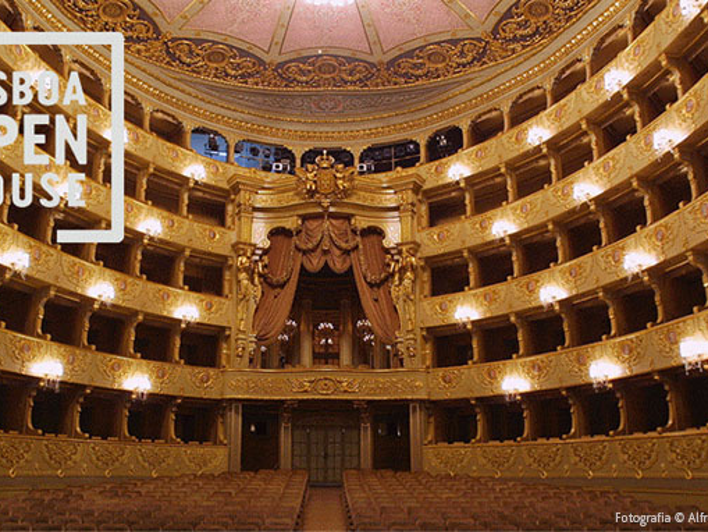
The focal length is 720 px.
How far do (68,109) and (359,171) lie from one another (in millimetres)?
10527

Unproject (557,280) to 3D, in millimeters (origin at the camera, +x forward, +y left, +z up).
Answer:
(20570, -5703, -411)

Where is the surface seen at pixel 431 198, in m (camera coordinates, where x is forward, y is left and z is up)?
(25.30, -2.71, 2.35)

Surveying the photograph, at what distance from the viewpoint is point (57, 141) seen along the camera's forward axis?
728 inches

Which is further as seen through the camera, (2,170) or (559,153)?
(559,153)

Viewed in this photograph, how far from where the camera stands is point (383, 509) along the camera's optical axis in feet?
33.3

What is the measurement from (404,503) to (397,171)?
52.1 feet

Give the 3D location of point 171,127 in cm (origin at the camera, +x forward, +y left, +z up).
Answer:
(2545, 648, 492)

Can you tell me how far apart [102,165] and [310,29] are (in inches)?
312

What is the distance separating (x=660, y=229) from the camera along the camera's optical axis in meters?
17.3

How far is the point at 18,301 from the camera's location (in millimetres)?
19387

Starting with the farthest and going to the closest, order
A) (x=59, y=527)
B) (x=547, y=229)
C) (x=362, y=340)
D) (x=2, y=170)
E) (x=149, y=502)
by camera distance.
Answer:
(x=362, y=340), (x=547, y=229), (x=2, y=170), (x=149, y=502), (x=59, y=527)

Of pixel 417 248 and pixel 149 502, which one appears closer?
pixel 149 502

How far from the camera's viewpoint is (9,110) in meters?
18.5

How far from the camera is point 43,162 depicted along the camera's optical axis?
17892mm

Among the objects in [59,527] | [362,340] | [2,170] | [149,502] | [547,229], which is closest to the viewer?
[59,527]

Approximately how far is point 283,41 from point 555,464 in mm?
15422

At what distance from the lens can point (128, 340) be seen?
21.2m

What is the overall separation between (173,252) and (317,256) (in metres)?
4.72

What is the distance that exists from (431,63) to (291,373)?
11.5 meters

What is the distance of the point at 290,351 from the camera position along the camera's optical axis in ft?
84.2

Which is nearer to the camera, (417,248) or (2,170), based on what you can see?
(2,170)

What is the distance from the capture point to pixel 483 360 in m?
22.8
